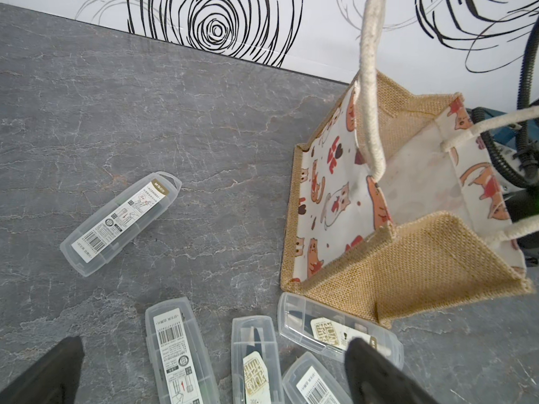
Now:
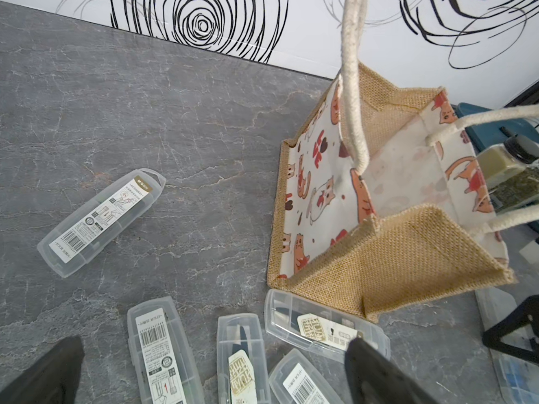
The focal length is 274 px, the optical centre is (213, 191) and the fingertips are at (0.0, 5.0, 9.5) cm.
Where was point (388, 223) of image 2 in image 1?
[404, 230]
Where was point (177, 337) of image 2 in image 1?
[193, 337]
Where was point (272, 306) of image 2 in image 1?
[286, 310]
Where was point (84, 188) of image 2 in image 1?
[103, 191]
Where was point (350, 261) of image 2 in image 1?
[364, 267]
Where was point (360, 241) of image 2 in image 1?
[376, 248]
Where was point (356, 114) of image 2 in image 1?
[374, 123]
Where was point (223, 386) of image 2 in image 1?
[237, 386]
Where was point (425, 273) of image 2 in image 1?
[440, 280]
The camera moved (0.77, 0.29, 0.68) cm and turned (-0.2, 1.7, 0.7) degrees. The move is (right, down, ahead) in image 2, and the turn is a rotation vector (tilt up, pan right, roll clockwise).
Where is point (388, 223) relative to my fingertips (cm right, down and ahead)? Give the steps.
Same point in image 1: (404, 230)
Lens distortion: small
Corrected for the turn = (404, 230) rotated by (0.2, -1.7, -0.7) degrees = (393, 226)
Disparity in x = 393 - 388 = 5 px, too small to triangulate
Estimated depth ≈ 20.2 cm
Right of the camera ≈ 12.9 cm
Down from the camera ≈ 2.2 cm
From the fingertips = (right, down, depth) - fingertips = (12.9, 2.2, 20.2) - (0.0, 5.0, 9.5) = (12.9, -2.8, 10.7) cm
Would the fingertips close on that exact spot? no
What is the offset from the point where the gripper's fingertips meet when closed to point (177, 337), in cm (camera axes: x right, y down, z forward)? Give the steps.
Same point in image 1: (193, 337)
Lens distortion: small
Corrected for the turn = (193, 337) rotated by (0.2, -1.7, -0.7) degrees = (187, 336)
Disparity in x = 187 - 177 = 10 px
Pixels from centre = 187 - 213 = -26 px
Depth = (focal length × move right - pixels from centre × move ahead) / disparity = (274 × 0.77 - (-26) × 0.68) / 10 = (210.98 - (-17.68)) / 10 = 228.66 / 10 = 22.9 cm
Right of the camera ≈ -3.0 cm
Down from the camera ≈ 11.4 cm
From the fingertips = (right, down, depth) - fingertips = (-3.0, 11.4, 22.9) - (0.0, 5.0, 9.5) = (-3.0, 6.4, 13.4) cm
Would the fingertips close on that exact spot? no
